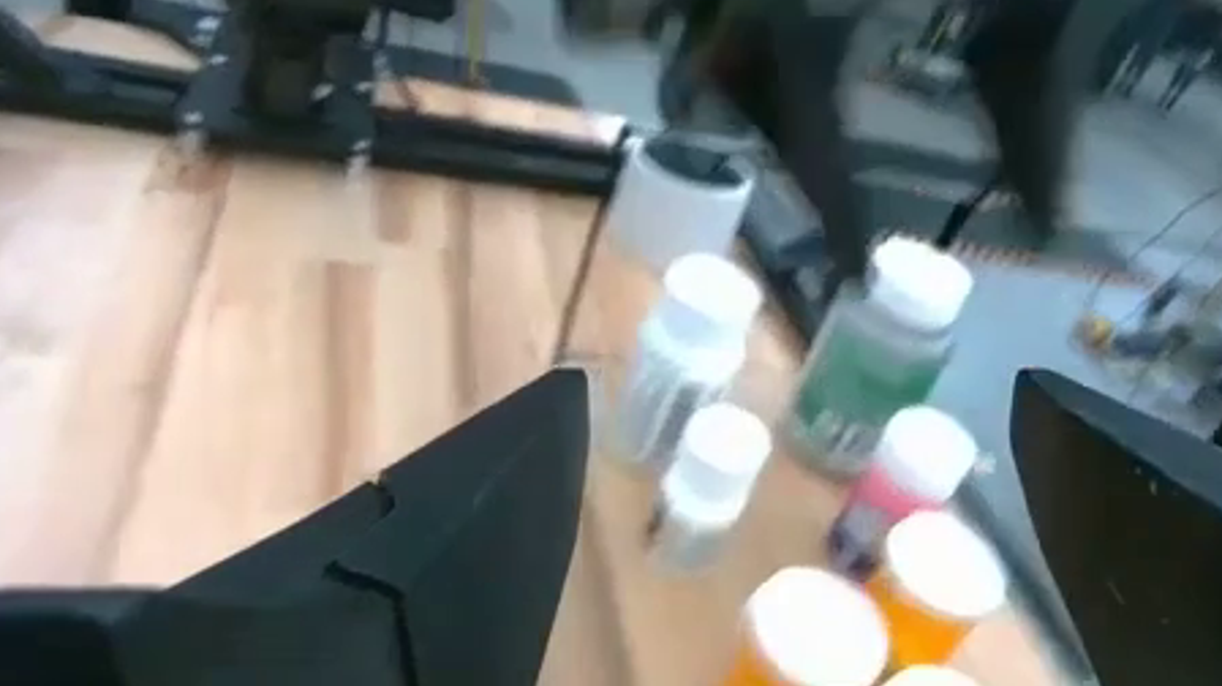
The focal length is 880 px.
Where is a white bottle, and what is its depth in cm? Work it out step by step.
Position in the image: (689, 355)
Opposite edges: (638, 463), (729, 262)
Size in pixels = √((729 − 638)² + (463 − 262)²) = 221 px
Physical size ≈ 10.4 cm
Distance from the camera = focal length × physical size / size in pixels = 880 × 10.4 / 221 = 41.4 cm
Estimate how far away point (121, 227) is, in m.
0.507
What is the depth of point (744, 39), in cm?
21.0
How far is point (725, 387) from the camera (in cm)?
40.3
